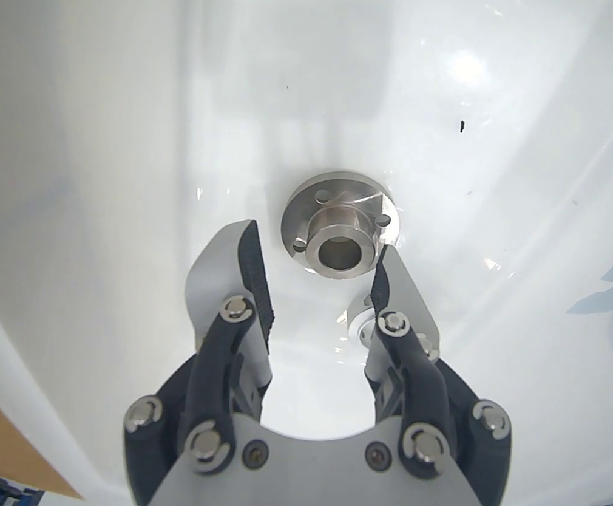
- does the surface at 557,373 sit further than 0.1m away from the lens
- Yes
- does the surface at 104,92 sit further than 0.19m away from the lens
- No
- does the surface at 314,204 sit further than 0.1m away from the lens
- Yes
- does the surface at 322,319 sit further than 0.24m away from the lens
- No
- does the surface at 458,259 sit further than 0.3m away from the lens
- No
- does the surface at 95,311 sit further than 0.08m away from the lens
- Yes
